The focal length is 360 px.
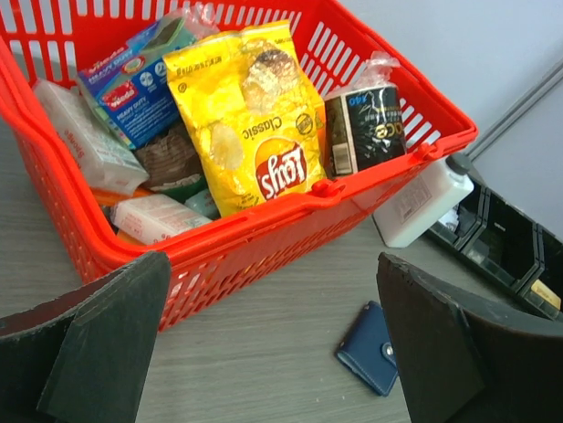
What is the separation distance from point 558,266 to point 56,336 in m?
0.89

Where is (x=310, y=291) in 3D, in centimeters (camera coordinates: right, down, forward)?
(3.9, 10.8, 48.0)

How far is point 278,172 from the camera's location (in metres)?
0.40

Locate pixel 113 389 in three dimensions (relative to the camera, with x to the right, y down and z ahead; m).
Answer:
(-0.046, 0.049, 0.097)

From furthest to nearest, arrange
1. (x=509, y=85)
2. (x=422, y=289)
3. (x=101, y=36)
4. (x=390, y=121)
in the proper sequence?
1. (x=509, y=85)
2. (x=390, y=121)
3. (x=101, y=36)
4. (x=422, y=289)

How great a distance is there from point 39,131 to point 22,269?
9.73 inches

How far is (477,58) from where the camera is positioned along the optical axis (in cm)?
76.6

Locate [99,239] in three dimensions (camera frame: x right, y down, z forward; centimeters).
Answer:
(-7.9, 1.2, 15.5)

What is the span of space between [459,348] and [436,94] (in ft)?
1.40

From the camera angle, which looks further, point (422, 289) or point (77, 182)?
point (77, 182)

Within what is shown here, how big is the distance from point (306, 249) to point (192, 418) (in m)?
0.24

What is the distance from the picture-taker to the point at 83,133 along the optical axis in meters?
0.30

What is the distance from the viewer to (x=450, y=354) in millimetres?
87

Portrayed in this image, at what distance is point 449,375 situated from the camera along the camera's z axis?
88mm

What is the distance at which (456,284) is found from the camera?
0.61m

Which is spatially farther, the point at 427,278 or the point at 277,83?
the point at 277,83

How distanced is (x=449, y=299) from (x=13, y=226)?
0.44 m

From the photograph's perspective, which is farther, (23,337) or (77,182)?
(77,182)

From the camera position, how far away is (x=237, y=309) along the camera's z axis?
422mm

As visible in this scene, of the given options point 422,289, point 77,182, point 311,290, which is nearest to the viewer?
point 422,289

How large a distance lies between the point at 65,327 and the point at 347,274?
477mm

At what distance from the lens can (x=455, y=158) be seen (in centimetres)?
49.9

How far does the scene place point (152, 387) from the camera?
13.25 inches
